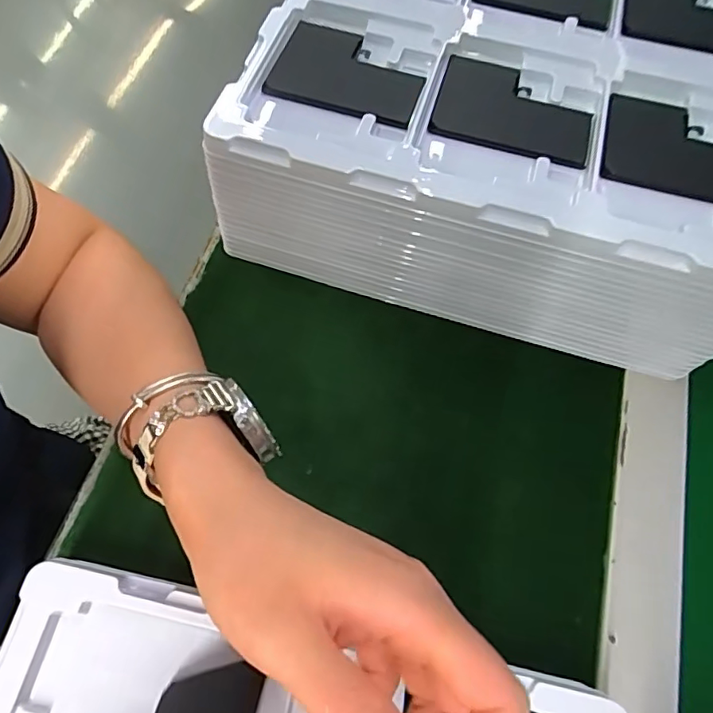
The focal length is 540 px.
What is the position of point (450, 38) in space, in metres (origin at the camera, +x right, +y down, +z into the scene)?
(0.058, -0.197, 0.336)

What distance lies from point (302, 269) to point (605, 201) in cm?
18.7

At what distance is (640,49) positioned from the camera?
0.352 metres

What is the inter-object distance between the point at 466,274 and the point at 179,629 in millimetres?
246

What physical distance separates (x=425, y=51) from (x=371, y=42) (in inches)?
1.40

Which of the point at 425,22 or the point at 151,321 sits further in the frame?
the point at 425,22

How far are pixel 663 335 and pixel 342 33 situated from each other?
271 mm

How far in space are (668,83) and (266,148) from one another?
0.817 ft

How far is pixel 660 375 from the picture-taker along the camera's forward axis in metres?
0.360

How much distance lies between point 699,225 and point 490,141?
0.118 meters

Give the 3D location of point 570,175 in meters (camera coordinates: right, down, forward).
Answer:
(0.117, -0.100, 0.303)

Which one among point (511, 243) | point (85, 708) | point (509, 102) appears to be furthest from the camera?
point (509, 102)

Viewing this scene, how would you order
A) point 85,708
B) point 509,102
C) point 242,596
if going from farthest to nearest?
point 509,102, point 85,708, point 242,596

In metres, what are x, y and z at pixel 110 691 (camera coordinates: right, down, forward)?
(-0.113, 0.154, 0.240)

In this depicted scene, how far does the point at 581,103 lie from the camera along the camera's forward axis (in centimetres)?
32.5

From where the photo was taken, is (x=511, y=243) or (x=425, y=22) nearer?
(x=511, y=243)

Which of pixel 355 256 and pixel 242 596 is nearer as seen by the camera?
pixel 242 596

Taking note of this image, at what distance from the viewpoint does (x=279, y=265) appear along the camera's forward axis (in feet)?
1.221

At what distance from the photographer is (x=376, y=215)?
300 mm

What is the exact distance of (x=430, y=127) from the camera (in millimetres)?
311

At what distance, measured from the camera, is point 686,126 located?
0.321 meters

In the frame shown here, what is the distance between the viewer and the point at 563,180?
29.8cm

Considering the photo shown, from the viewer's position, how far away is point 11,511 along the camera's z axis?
0.899ft
